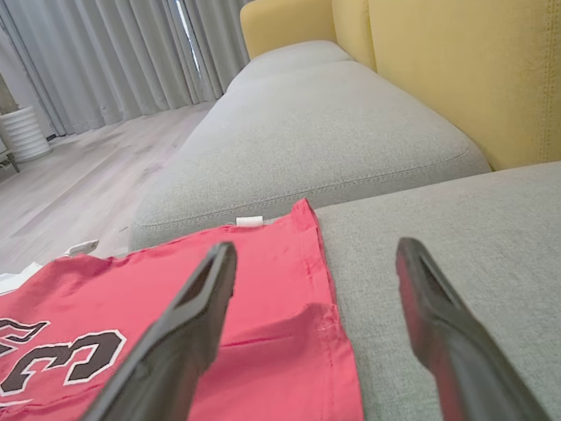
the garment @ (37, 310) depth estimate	338 mm.
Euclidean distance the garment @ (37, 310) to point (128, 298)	84 mm.
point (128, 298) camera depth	320 mm.
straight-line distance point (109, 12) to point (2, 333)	3686 mm.
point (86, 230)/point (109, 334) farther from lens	Point (86, 230).
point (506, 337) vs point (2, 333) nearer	Point (506, 337).
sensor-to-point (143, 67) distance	3517 mm.
